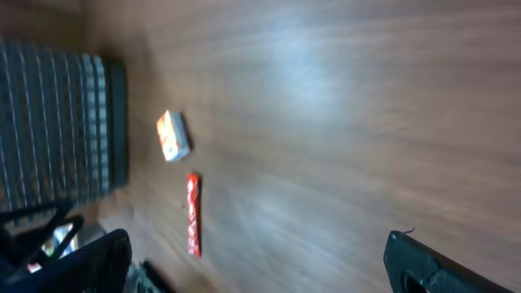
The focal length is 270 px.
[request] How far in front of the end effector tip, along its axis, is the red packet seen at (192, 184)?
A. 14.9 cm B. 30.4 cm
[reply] B. 30.4 cm
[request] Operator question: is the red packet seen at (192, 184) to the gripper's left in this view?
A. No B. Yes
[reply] B. Yes
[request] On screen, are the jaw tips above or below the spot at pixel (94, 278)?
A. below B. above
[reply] B. above
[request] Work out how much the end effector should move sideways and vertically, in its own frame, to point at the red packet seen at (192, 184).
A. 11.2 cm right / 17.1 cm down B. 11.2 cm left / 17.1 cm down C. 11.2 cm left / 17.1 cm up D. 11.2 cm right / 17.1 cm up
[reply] B. 11.2 cm left / 17.1 cm down
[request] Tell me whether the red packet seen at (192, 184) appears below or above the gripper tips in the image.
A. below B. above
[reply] B. above
